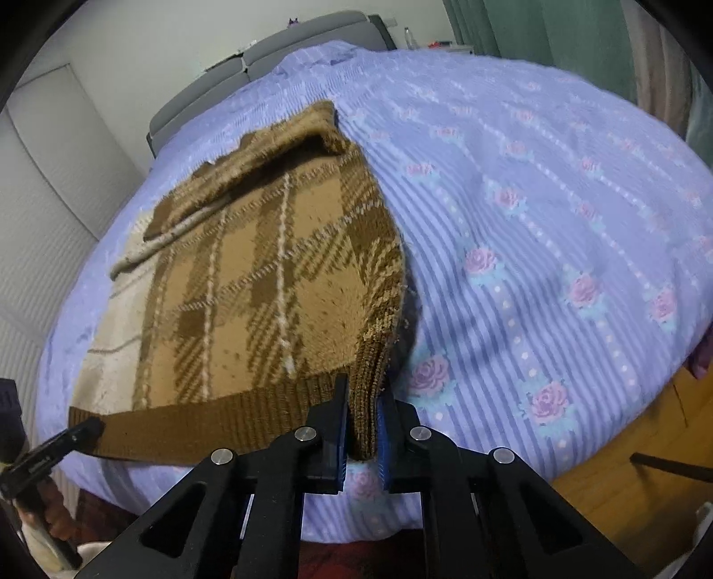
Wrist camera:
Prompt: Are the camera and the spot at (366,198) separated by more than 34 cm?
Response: no

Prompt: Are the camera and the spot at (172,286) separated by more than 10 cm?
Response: yes

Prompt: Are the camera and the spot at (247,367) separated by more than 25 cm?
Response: no

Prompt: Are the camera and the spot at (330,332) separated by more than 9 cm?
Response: yes

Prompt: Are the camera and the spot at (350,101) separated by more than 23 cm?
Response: yes

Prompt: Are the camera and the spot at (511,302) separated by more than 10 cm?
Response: yes

